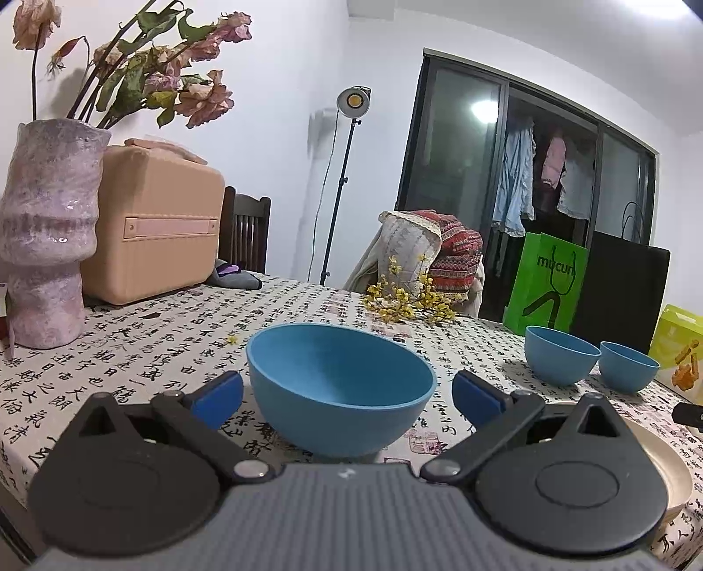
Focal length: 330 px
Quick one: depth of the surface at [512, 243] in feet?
9.4
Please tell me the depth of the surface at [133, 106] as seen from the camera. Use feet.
0.9
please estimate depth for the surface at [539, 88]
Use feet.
6.0
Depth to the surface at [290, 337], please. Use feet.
1.0
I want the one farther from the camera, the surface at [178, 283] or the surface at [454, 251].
surface at [454, 251]
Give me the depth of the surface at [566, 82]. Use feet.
5.8
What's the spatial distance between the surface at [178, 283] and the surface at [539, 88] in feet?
8.8
